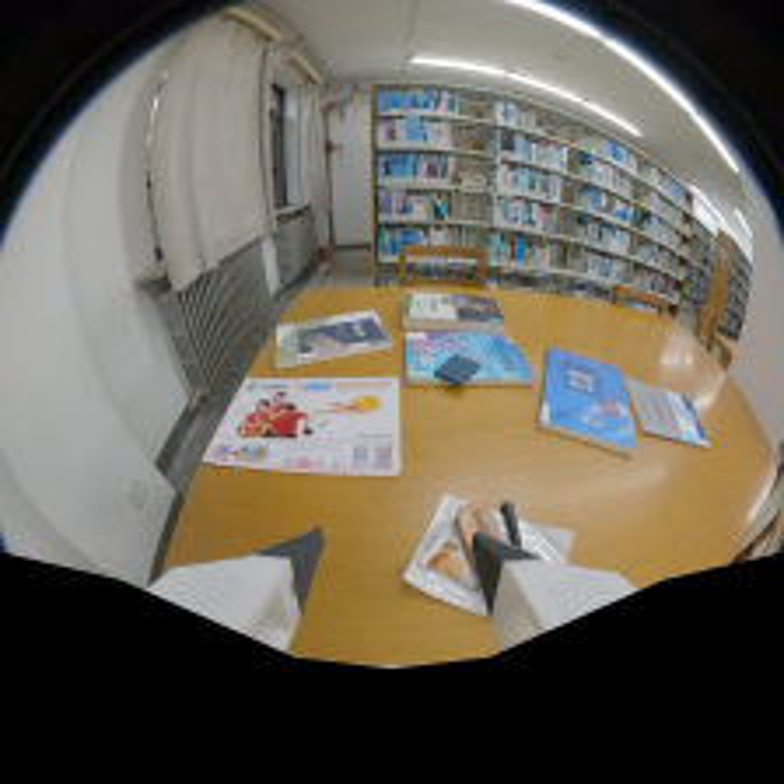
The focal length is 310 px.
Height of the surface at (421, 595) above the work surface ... 0.000 m
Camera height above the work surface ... 0.345 m
